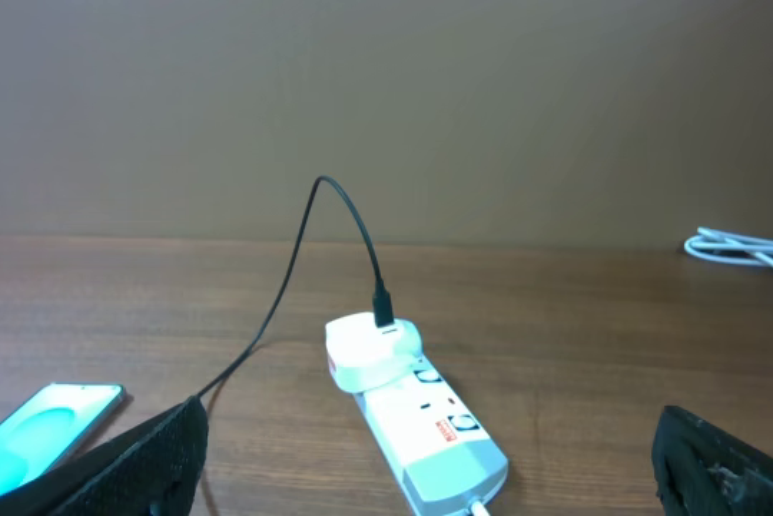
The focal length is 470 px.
What is the two-direction offset between the gripper axis and the phone at (45,430)? (in millimeters)
Approximately 276 mm to the left and 178 mm down.
